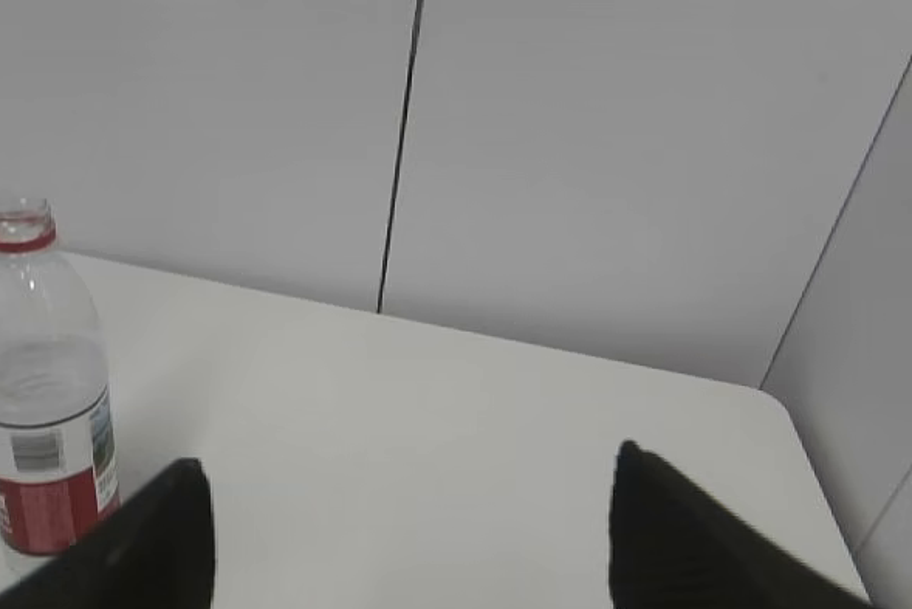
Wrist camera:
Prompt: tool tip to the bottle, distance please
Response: The gap is 28.3cm.

